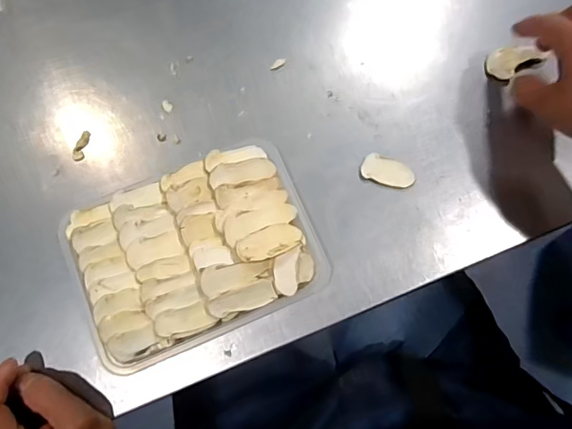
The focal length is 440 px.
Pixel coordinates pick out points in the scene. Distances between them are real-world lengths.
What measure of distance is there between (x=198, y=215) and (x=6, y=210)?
0.192 m

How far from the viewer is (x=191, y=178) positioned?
347mm

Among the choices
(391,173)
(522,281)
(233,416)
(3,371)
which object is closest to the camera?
(3,371)

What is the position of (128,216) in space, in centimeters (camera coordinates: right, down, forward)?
(-12.1, 0.2, 34.5)

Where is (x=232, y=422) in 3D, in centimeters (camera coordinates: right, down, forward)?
(-6.1, 23.8, 50.0)

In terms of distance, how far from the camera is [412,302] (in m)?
0.455

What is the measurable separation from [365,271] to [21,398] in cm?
27.0

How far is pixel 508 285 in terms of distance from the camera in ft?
3.573

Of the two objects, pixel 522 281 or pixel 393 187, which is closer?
pixel 393 187

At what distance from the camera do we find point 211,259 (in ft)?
1.093

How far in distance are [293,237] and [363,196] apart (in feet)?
0.246

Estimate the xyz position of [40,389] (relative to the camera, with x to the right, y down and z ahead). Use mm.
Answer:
(-177, 127, 320)

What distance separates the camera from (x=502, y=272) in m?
1.093

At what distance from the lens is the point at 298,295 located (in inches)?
13.52

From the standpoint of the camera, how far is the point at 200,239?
0.340m

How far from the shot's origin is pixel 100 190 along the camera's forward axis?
450 millimetres

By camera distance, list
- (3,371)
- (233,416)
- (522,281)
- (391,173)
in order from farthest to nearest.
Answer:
(522,281) → (233,416) → (391,173) → (3,371)

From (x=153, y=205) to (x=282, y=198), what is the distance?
0.100 m

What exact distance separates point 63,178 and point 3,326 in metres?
0.140

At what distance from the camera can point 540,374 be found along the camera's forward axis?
1046mm

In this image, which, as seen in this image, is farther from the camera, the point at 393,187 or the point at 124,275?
the point at 393,187

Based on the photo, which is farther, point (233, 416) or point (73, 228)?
point (233, 416)

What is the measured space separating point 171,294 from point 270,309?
0.249 ft
